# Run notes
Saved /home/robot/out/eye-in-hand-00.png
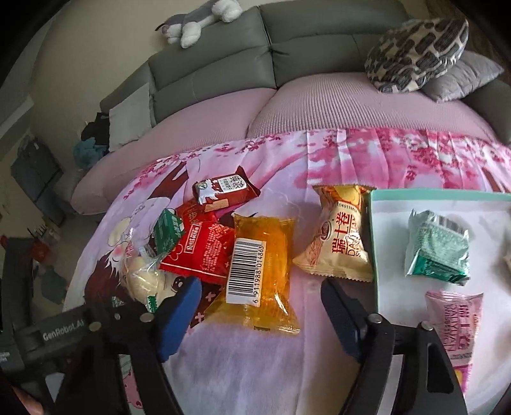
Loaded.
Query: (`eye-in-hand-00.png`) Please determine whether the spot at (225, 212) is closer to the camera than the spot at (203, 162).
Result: yes
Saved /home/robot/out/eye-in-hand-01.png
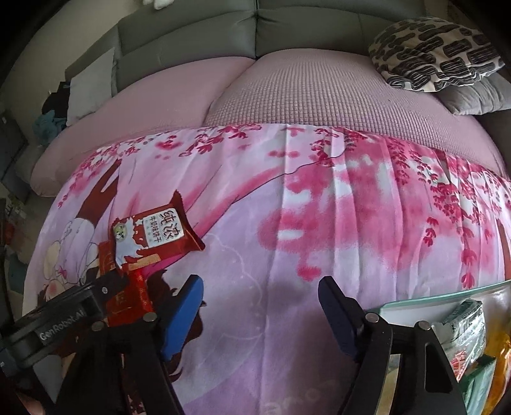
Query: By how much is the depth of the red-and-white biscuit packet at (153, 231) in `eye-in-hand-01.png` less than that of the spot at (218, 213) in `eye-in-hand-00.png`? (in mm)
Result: 110 millimetres
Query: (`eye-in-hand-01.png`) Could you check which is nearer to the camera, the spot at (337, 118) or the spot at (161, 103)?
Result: the spot at (337, 118)
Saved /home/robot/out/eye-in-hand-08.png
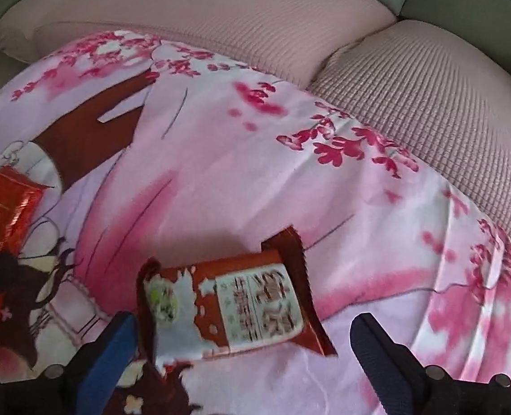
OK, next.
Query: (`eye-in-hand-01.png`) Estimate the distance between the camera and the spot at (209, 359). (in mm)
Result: roughly 114 millimetres
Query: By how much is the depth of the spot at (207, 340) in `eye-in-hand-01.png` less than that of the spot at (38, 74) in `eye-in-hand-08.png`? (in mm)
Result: 92 millimetres
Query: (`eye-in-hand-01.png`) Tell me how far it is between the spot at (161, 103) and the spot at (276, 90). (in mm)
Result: roughly 295 millimetres
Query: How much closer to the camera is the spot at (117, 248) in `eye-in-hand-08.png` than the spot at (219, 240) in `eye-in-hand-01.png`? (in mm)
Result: 27 millimetres
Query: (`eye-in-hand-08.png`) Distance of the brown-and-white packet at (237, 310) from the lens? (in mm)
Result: roughly 105 millimetres
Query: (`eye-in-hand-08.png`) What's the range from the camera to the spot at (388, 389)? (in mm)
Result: roughly 68 millimetres
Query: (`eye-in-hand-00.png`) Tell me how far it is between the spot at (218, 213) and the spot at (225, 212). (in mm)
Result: roughly 10 millimetres
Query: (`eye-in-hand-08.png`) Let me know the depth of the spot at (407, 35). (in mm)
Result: roughly 362 millimetres
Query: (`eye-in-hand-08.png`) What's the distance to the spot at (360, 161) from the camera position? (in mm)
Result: roughly 174 millimetres
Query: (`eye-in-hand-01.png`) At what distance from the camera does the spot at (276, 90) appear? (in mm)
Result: roughly 281 millimetres
